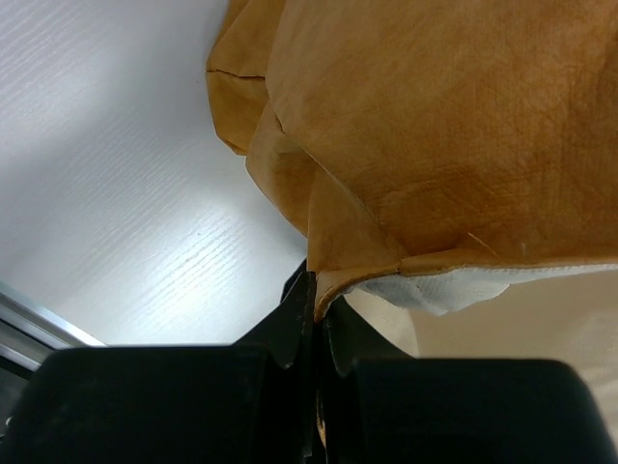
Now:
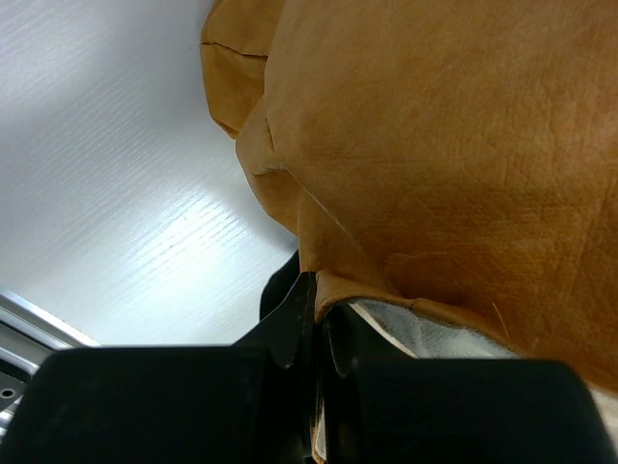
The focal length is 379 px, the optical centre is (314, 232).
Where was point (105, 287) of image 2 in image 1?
[129, 301]
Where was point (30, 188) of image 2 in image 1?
[61, 212]
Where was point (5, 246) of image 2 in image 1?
[40, 267]
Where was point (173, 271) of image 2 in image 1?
[190, 283]
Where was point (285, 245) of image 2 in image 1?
[296, 252]
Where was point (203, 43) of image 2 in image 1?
[207, 71]
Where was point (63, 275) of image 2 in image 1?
[91, 291]
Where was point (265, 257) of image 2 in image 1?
[275, 265]
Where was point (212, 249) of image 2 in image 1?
[225, 261]
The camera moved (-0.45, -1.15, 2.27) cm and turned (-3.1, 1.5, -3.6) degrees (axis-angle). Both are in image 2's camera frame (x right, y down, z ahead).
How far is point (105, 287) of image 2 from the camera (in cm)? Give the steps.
In image 1: (129, 301)
Lens distortion: small
Without the rotation = (129, 301) rotated by (3.1, -1.5, 3.6) degrees = (115, 269)
Disparity in y = 269 − 287 = -18 px
Pixels from centre = 269 − 232 = 37 px
Depth = (focal length × move down − pixels from centre × move ahead) / disparity = (379 × (-1.15) − 37 × 2.27) / (-18) = (-435.85 − 83.99) / (-18) = -519.84 / (-18) = 28.9 cm
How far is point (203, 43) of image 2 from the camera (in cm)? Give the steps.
In image 1: (207, 71)
Lens distortion: small
Without the rotation = (207, 71) rotated by (3.1, -1.5, 3.6) degrees = (205, 38)
Disparity in y = 38 − 43 = -5 px, too small to triangulate
Depth by eye ≈ 21.8 cm
